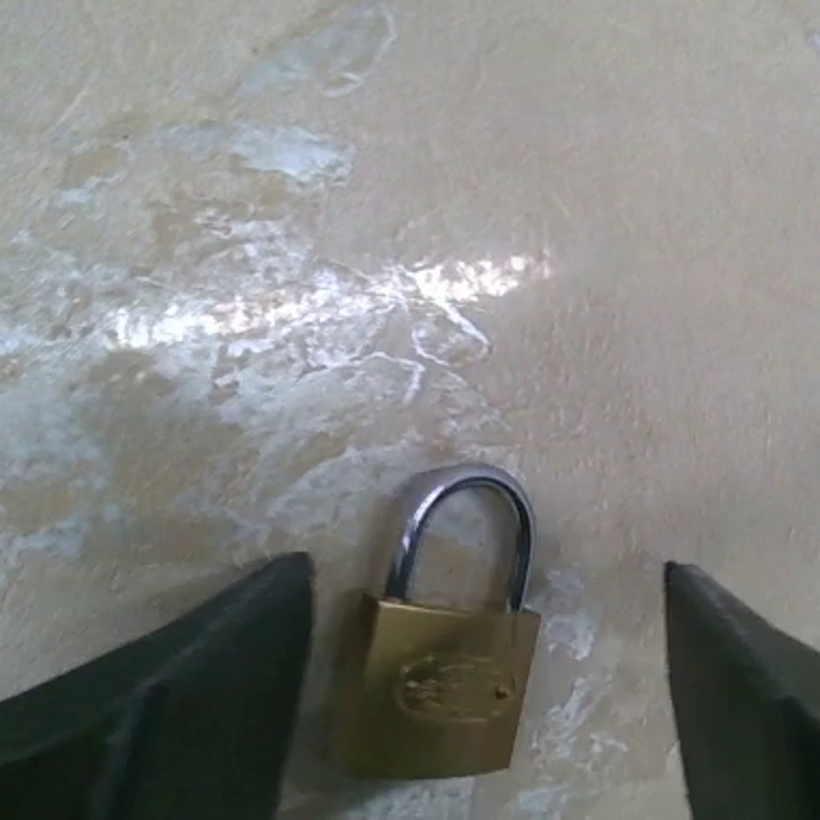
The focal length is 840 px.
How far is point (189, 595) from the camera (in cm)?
14.5
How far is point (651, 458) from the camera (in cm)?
18.3
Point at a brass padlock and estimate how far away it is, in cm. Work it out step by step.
Location: (434, 677)
Edges: (413, 777), (475, 464)
Apparent size = √((475 − 413)² + (777 − 464)²) = 319 px
Real size ≈ 5.8 cm
Depth = focal length × real size / apparent size = 840 × 5.8 / 319 = 15.3 cm
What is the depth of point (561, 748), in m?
0.18
